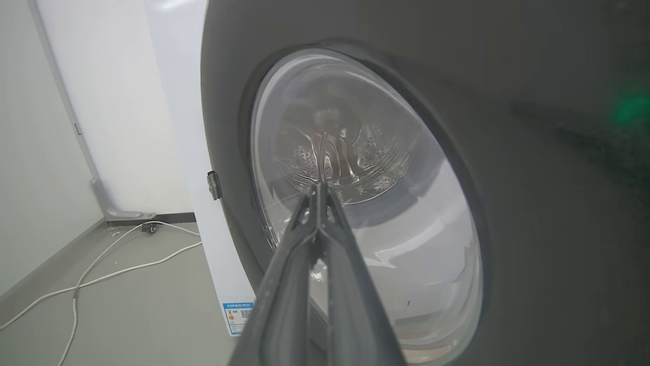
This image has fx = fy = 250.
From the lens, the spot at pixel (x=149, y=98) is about 36 inches away.
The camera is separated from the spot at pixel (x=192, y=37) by 14 inches.
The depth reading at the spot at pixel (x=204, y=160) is 16 inches.
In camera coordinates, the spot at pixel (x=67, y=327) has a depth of 26 inches.
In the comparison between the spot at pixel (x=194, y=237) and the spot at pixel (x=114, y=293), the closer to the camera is the spot at pixel (x=114, y=293).
